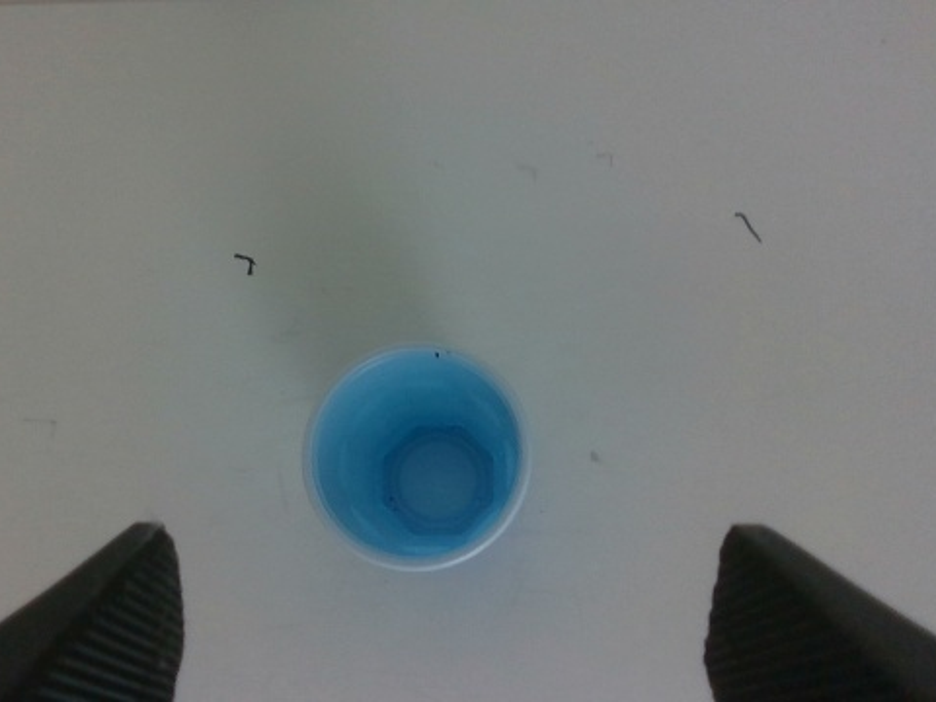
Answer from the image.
What is the fingertip distance to the cup?
A) 13.2 in
B) 9.3 in
C) 6.6 in
D) 18.6 in
=> B)
